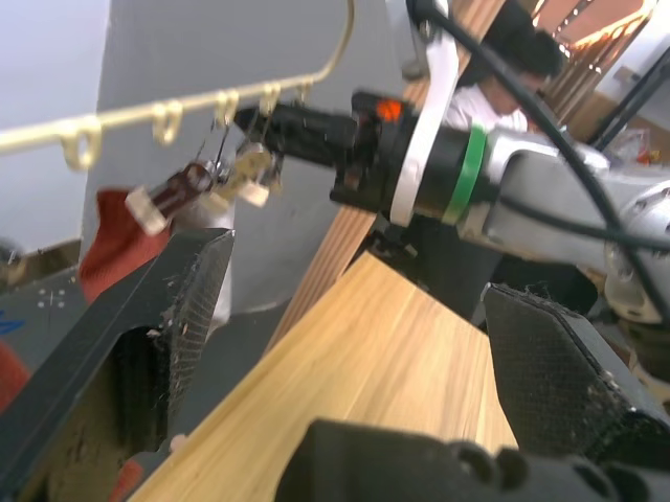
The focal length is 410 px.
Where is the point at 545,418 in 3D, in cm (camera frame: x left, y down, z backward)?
(-3.9, 3.1, -7.5)

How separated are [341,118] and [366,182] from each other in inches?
1.33

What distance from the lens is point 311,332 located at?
0.461 m

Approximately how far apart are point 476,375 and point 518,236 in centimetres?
35.1

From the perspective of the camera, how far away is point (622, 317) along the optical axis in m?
0.198

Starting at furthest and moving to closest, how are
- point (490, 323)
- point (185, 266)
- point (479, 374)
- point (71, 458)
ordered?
point (479, 374), point (490, 323), point (185, 266), point (71, 458)

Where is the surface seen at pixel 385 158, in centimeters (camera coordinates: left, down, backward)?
(-2.6, -4.6, -20.3)

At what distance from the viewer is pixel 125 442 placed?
6.5cm

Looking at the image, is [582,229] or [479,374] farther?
[479,374]

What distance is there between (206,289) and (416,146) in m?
0.145

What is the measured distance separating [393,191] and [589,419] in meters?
0.155

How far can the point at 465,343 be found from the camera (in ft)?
1.796

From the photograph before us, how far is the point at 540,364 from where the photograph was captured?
0.079m

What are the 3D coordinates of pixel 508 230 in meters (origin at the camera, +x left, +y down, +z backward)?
(-0.087, -0.011, -0.206)

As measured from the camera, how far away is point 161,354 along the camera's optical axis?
6.0 centimetres

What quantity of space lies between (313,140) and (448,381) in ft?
1.213

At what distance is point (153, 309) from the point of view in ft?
0.205

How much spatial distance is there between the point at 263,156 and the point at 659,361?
216 mm

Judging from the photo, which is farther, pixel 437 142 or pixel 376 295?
pixel 376 295

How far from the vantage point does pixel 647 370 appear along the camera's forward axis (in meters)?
0.205

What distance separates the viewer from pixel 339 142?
0.200 meters

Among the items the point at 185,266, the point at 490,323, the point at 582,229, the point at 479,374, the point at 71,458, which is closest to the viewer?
the point at 71,458

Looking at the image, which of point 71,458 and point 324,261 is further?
point 324,261
